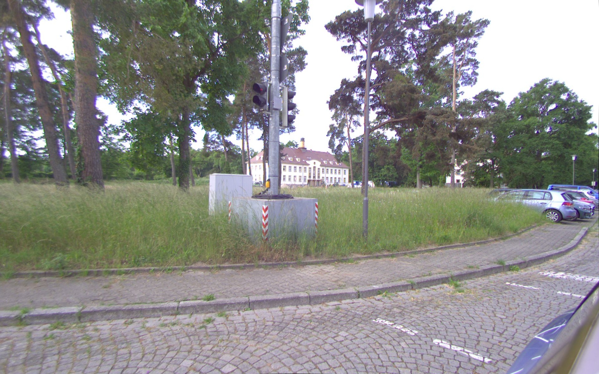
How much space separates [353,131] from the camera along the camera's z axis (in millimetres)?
73687

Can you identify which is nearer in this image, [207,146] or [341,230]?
[341,230]

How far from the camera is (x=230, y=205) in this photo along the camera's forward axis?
5958 mm

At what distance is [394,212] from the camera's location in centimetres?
810

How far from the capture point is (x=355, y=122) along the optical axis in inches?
2922

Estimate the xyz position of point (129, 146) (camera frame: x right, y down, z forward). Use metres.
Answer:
(-9.38, -1.98, 17.44)

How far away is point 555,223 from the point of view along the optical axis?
40.1ft

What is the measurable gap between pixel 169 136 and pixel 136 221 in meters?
14.6

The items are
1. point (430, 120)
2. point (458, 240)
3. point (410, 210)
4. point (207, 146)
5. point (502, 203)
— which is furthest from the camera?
point (207, 146)

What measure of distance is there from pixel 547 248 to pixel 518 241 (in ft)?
2.84

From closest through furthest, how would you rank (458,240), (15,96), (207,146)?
(458,240) < (15,96) < (207,146)

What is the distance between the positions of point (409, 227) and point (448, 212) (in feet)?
7.40

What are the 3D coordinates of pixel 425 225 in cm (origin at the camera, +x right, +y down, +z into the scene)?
(323, 101, 769)

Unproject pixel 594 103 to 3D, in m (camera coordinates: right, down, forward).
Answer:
(64.50, -16.55, 66.89)

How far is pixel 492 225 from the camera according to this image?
29.1 ft

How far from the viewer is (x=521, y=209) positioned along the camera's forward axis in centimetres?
1162

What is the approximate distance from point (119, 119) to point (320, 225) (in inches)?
493

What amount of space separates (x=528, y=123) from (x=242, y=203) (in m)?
90.3

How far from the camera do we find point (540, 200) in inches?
553

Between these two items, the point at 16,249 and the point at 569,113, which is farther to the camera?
the point at 569,113

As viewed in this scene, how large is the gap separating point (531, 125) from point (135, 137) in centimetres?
8778

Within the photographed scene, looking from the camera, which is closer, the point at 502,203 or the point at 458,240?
the point at 458,240

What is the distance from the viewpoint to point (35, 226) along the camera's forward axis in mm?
5219
